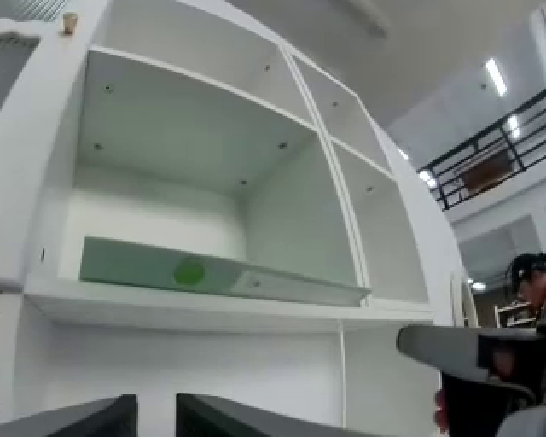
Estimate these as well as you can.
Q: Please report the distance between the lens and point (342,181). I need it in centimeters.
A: 46.7cm
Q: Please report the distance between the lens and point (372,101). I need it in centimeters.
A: 488.0cm
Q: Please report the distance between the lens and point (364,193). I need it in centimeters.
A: 70.7cm
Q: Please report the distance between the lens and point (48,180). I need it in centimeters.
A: 16.4cm
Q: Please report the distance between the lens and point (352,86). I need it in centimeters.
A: 491.2cm
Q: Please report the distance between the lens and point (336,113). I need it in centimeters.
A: 85.9cm
